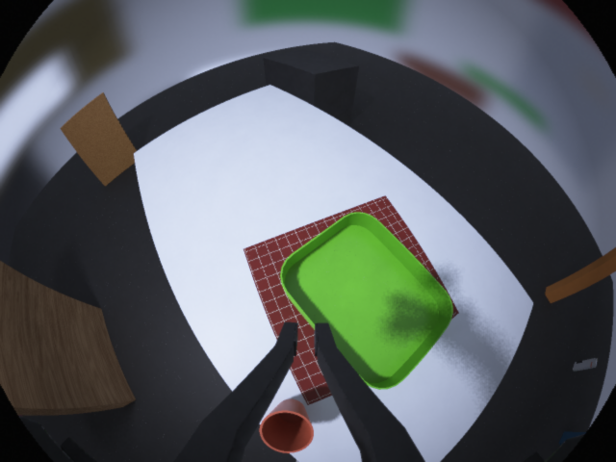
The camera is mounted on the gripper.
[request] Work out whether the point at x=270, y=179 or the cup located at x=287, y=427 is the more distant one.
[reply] In this photo, of the point at x=270, y=179 and the cup located at x=287, y=427, the more distant one is the point at x=270, y=179.
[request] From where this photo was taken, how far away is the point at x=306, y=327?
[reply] The camera is separated from the point at x=306, y=327 by 34.3 cm.
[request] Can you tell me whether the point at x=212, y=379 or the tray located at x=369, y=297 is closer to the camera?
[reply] In the depth comparison of the point at x=212, y=379 and the tray located at x=369, y=297, the closer one is the tray located at x=369, y=297.
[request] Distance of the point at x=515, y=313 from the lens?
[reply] The estimated depth of the point at x=515, y=313 from the camera is 32.8 cm.
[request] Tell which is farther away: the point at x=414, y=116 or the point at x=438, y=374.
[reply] In this photo, of the point at x=414, y=116 and the point at x=438, y=374, the more distant one is the point at x=414, y=116.
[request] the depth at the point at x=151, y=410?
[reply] The distance from the camera to the point at x=151, y=410 is 71.2 cm.
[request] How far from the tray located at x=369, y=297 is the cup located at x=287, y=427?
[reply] Straight-line distance, the cup located at x=287, y=427 to the tray located at x=369, y=297: 27.1 cm.
